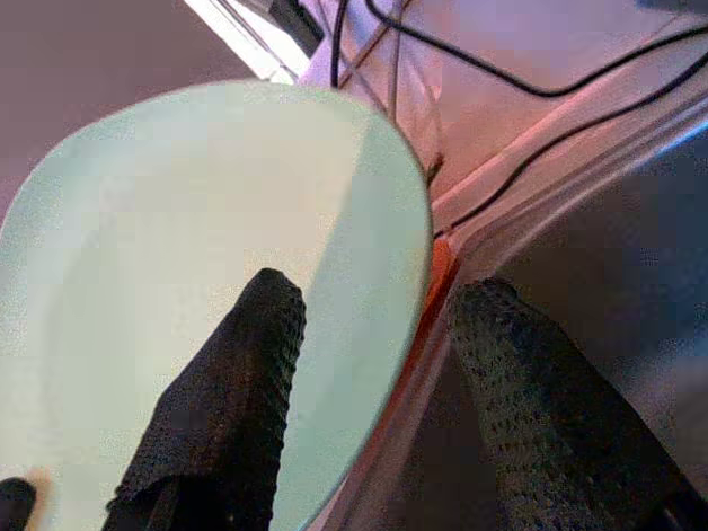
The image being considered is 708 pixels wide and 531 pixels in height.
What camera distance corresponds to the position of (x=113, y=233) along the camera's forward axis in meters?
0.234

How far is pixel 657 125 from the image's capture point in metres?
0.306

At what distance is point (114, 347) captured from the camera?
0.210 meters

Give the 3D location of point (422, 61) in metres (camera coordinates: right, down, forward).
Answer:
(0.063, -0.191, 0.420)

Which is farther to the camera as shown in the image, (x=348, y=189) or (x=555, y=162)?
(x=555, y=162)

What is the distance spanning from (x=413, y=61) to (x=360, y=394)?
14.55 inches

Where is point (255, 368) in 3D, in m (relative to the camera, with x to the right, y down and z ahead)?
(-0.015, 0.016, 0.069)

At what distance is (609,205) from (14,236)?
0.372 metres

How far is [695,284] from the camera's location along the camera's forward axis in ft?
1.043

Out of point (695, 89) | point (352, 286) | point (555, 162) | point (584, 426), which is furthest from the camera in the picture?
point (555, 162)

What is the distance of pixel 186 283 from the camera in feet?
0.693

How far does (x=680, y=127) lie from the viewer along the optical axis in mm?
287

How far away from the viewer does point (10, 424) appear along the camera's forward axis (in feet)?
0.655

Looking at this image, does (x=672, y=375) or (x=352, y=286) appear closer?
(x=352, y=286)

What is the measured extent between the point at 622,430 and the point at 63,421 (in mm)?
218

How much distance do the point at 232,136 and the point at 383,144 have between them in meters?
0.083

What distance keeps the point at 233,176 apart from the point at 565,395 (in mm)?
181

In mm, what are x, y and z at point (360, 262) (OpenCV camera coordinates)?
(2, -1, 167)

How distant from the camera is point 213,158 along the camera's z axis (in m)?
0.218

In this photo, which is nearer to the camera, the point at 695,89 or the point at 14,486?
the point at 14,486

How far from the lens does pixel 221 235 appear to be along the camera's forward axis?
212 millimetres

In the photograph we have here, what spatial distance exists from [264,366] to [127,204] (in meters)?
0.202

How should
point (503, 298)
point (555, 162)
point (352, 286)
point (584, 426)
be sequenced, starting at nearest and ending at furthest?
point (584, 426), point (503, 298), point (352, 286), point (555, 162)
